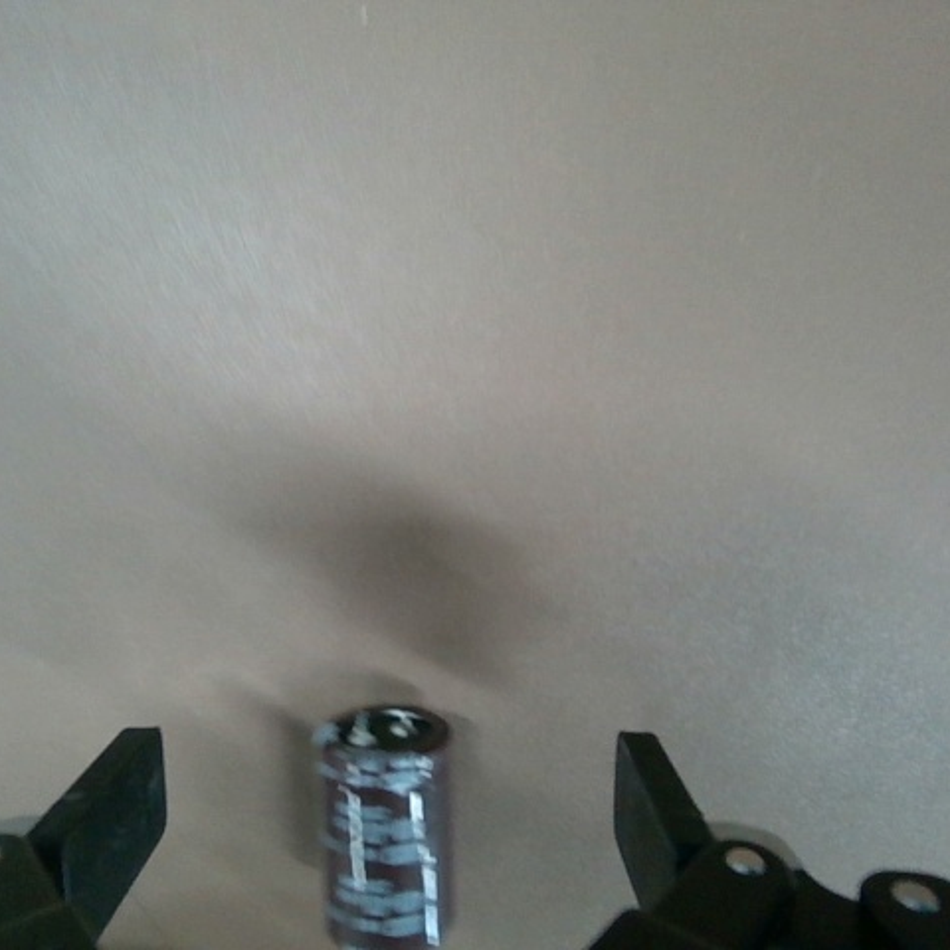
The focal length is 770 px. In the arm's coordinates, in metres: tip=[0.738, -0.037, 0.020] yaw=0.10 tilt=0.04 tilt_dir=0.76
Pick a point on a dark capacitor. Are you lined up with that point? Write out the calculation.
Dark capacitor: at (384, 822)
Going straight down, the gripper lands at: (389, 773)
Gap right in the image ≈ -0.001 m
Gap up in the image ≈ -0.008 m
Image right, in the arm's axes = (cos(yaw), sin(yaw)) = (cos(0.10), sin(0.10)) = (0.995, 0.100)
Image up, in the arm's axes = (-sin(yaw), cos(yaw)) = (-0.100, 0.995)
Move = gap right × image right + gap up × image up = -0.001 × (0.995, 0.100) + (-0.008) × (-0.100, 0.995) = (0.000, -0.008) m
New position = tip + move = (0.738, -0.037) + (0.000, -0.008) = (0.738, -0.045) m
Distance to move = √(0.000² + (-0.008)²) = 0.008 m
Lined up (within 0.02 m)? 0.008 < 0.02, so yes
